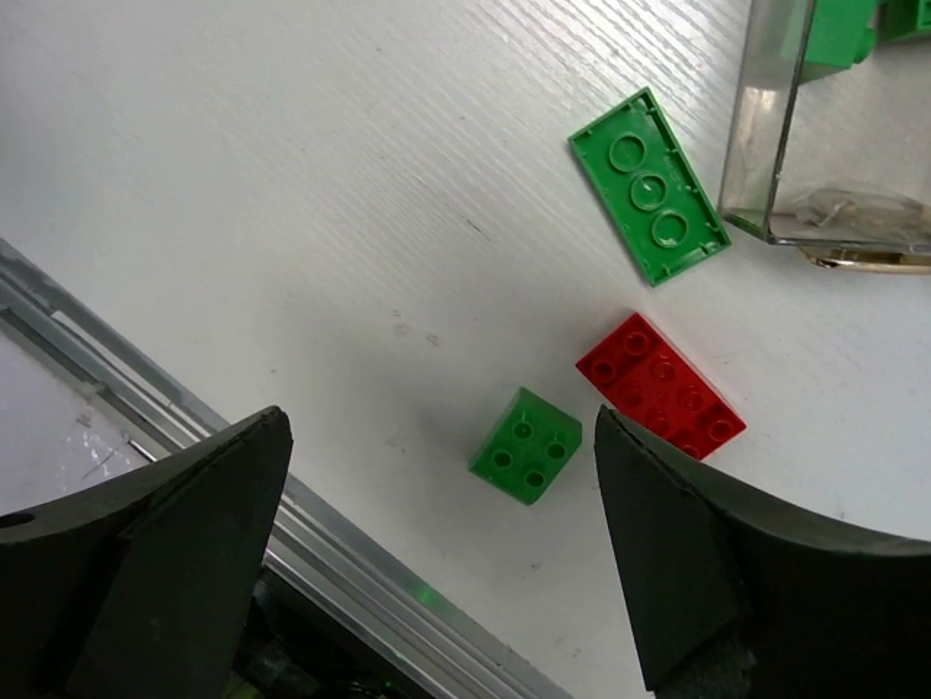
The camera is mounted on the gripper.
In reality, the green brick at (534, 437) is 3.3 cm wide.
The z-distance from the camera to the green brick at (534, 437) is 23.6 cm.
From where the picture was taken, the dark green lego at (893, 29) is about 18.2 cm away.
